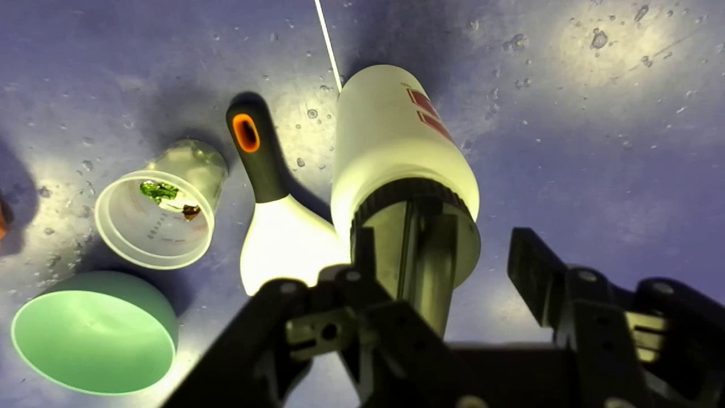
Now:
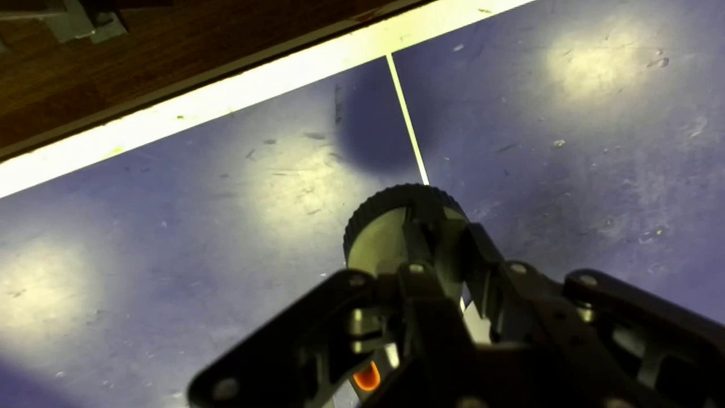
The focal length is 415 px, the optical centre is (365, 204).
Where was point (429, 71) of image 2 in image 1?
out of view
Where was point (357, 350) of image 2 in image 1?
on the gripper
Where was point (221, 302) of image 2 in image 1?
[126, 49]
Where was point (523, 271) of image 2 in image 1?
on the gripper
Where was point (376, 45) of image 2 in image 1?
out of view
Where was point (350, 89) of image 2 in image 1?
out of view
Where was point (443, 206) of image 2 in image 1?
moved
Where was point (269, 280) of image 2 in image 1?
[168, 31]
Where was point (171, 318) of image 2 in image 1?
[84, 58]
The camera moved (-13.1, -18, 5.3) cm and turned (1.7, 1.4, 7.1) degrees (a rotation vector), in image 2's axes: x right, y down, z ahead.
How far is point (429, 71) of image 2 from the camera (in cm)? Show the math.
In image 1: out of view, so can't triangulate
Estimated depth ≈ 26.5 cm
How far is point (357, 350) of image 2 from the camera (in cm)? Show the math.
In image 1: it moves with the camera, so can't triangulate
Estimated depth ≈ 12.1 cm
